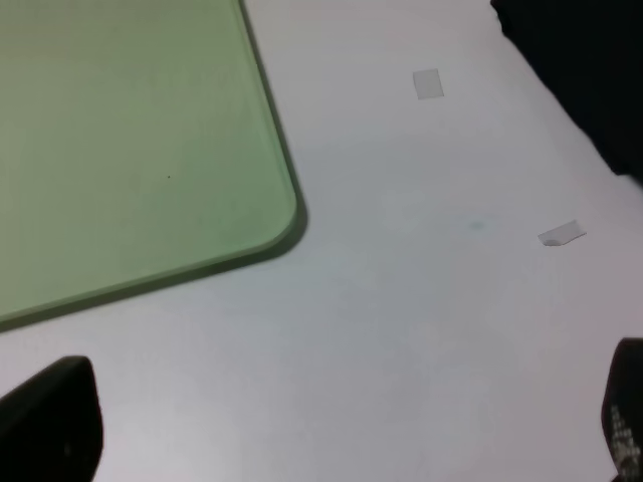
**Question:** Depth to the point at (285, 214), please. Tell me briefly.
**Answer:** 42 centimeters.

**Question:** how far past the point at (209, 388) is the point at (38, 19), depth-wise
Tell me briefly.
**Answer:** Just about 17 centimeters.

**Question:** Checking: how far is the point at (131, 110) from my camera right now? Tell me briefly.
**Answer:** About 48 centimeters.

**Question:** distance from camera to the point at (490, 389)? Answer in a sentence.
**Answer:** I'd estimate 35 centimeters.

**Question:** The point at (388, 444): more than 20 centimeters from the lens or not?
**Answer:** Yes

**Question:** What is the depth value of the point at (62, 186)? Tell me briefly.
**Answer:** Close to 45 centimeters.

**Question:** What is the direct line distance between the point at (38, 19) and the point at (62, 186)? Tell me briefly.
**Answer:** approx 19 centimeters

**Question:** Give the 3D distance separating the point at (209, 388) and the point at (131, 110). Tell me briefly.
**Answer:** Close to 23 centimeters.

